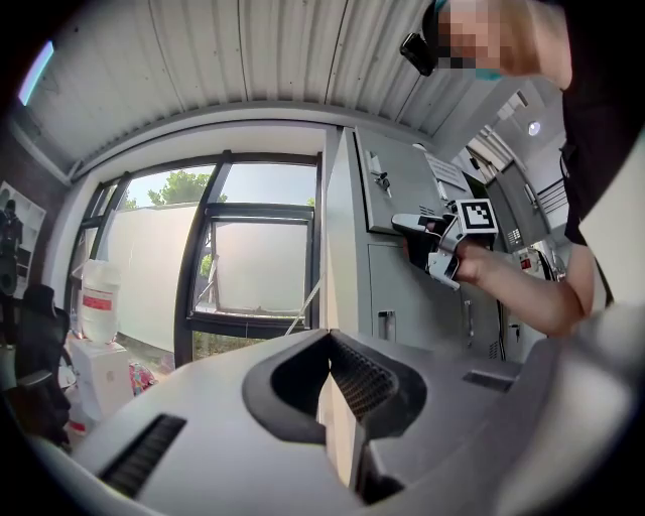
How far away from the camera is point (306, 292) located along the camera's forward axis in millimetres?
964

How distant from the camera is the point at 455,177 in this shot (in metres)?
0.493

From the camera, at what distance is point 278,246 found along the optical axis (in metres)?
1.054

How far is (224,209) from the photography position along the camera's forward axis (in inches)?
39.79

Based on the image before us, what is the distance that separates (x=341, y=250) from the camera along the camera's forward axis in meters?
0.453

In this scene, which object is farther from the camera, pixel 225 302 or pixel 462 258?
pixel 225 302

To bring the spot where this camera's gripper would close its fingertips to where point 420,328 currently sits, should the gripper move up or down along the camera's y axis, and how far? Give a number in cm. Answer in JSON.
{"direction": "down", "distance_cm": 10.9}

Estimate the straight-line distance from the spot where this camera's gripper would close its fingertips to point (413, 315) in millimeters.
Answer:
284

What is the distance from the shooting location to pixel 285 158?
124.6 cm

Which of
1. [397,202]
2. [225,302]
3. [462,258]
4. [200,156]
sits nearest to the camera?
[462,258]

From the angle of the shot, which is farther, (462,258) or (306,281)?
(306,281)

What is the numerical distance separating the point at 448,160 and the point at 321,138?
1.379 m

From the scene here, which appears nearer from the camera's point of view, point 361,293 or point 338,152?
point 361,293

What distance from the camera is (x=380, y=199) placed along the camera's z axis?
1.236ft

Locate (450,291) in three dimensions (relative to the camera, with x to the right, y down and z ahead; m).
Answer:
(0.341, 0.092, 0.336)

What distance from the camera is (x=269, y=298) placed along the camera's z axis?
0.975m

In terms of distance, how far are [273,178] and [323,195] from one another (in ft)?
1.680

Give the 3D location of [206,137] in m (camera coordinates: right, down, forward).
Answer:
(-1.074, -1.094, 0.957)

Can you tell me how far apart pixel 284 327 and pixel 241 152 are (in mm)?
1579

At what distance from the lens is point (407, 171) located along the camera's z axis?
43.5 cm

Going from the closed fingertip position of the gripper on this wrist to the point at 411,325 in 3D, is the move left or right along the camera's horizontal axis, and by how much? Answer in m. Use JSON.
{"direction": "right", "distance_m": 0.187}

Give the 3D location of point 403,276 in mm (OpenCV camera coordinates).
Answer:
(182, 44, 325)

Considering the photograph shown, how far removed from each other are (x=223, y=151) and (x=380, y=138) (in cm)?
147.9

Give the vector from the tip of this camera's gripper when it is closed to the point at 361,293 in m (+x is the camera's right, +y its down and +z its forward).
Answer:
(0.067, 0.020, 0.190)

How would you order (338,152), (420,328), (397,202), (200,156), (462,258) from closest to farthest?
1. (462,258)
2. (420,328)
3. (397,202)
4. (338,152)
5. (200,156)

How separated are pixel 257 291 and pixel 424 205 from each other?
1033mm

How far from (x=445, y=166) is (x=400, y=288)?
24.67 inches
